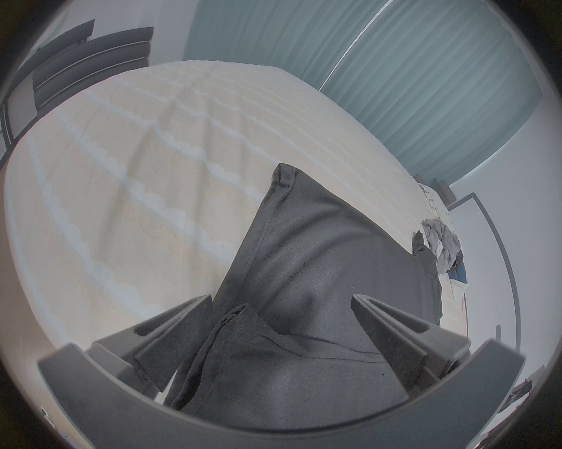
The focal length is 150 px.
Question: Tell me if the spot at pixel (290, 155) is farther away than the spot at pixel (335, 292).
Answer: yes

Question: distance from camera to the spot at pixel (289, 131)? In cm, please.
Answer: 28.3 cm

Question: Does the camera see the spot at pixel (140, 219) at a greater distance than the spot at pixel (273, 134)?
Answer: no

Question: Of the two, the spot at pixel (350, 267) and the spot at pixel (245, 86), which one is farther back?
Answer: the spot at pixel (245, 86)

